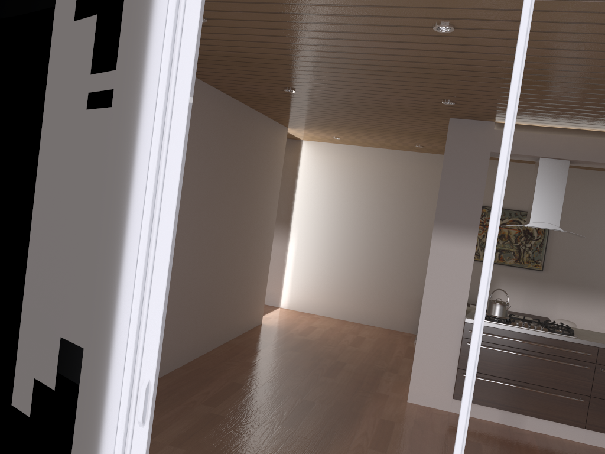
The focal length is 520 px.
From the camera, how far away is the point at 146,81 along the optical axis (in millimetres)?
1812

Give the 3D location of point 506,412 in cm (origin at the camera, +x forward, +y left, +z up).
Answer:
(474, -184, -168)

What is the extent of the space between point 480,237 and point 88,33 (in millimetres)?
6636

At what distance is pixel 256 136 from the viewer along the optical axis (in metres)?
6.09

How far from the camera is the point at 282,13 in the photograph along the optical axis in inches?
106

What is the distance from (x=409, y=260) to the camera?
7.85 metres

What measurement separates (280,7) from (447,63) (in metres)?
1.14

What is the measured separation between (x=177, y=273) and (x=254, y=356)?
1507 mm

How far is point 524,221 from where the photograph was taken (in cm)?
738

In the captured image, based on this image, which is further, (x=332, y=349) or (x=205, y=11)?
(x=332, y=349)

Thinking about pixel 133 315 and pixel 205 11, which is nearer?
pixel 133 315

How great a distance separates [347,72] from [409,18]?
3.95 feet

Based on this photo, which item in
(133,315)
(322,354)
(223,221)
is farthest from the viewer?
(322,354)

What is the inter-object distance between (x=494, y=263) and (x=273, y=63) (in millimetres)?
5080

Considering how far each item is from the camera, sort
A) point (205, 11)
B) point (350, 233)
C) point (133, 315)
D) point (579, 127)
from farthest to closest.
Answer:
point (350, 233), point (579, 127), point (205, 11), point (133, 315)

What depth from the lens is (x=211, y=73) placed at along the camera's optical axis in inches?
170

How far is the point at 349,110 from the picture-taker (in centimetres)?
515

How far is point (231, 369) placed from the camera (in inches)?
205

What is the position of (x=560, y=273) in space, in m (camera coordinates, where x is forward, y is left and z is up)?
(7.28, -3.58, -0.65)

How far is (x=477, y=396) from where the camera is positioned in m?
4.73

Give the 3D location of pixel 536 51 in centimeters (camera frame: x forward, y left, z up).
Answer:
(274, -122, 92)

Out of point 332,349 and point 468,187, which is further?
point 332,349

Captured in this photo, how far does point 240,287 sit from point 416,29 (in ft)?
13.9
